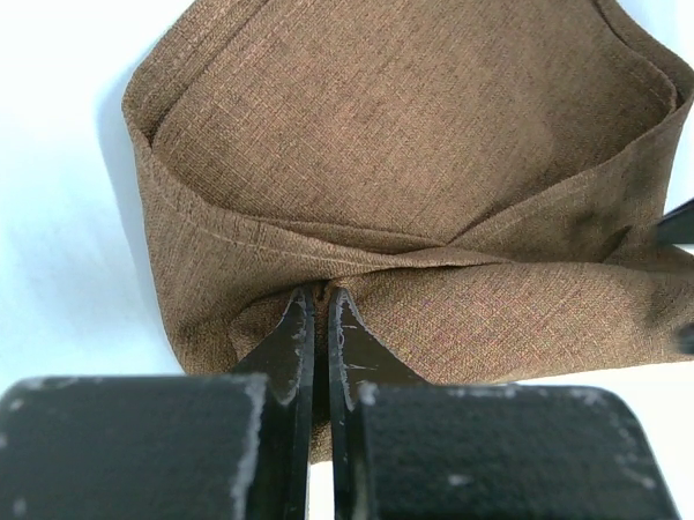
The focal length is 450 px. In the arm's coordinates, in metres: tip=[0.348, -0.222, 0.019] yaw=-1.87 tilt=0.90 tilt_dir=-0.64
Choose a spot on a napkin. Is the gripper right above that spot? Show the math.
Napkin: pixel (417, 139)
Spot straight below the gripper: (311, 295)
Offset right in the image ~ 0.043 m
Offset up in the image ~ 0.056 m
Image right, in the arm's axes = (cos(yaw), sin(yaw)) = (cos(-1.87), sin(-1.87)) = (-0.295, -0.956)
Image up, in the arm's axes = (-sin(yaw), cos(yaw)) = (0.956, -0.295)
Move = offset right * image right + offset up * image up = 0.043 * (-0.295, -0.956) + 0.056 * (0.956, -0.295) = (0.041, -0.058) m
New position = tip + move = (0.348, -0.222) + (0.041, -0.058) = (0.389, -0.280) m
Distance to move = sqrt(0.041**2 + (-0.058)**2) = 0.071 m
Lined up (within 0.02 m)? 0.071 >= 0.02, so no
